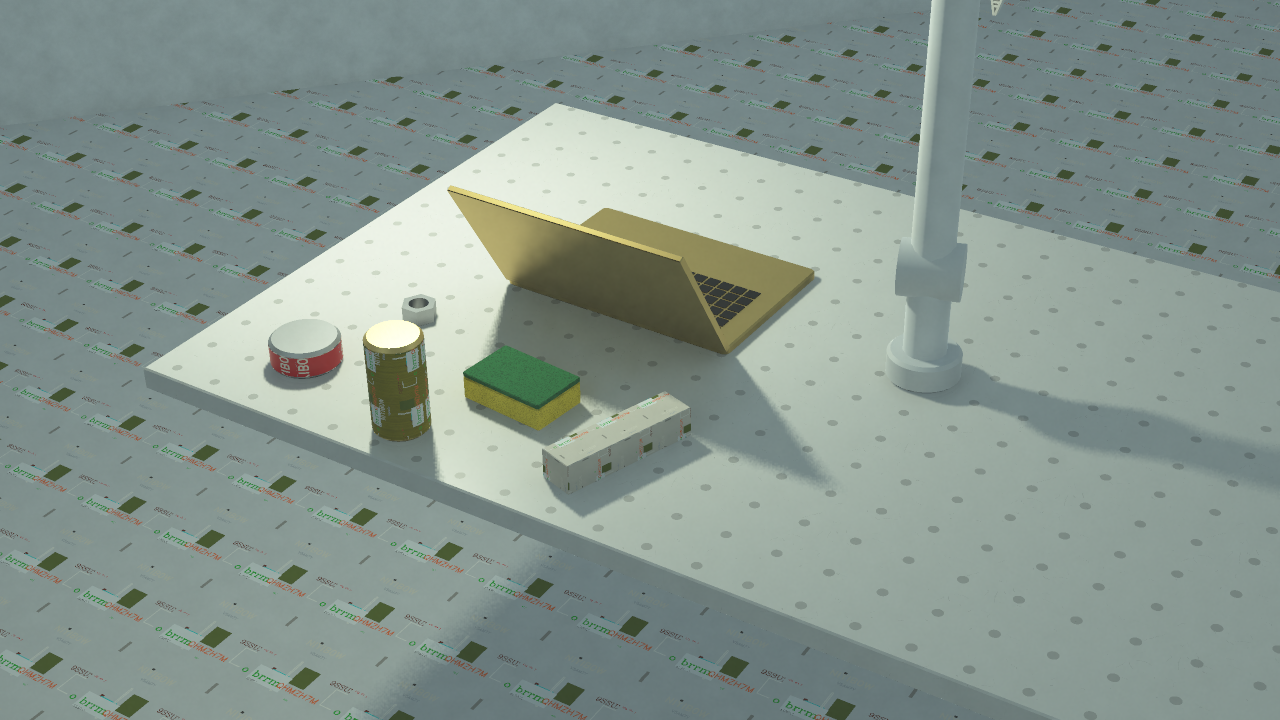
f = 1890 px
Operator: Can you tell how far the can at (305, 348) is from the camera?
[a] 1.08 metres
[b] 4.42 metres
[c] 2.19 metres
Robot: [c]
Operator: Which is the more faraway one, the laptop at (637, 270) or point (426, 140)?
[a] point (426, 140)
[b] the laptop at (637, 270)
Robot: [a]
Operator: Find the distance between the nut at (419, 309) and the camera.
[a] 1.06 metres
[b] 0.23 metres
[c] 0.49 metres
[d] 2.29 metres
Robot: [d]
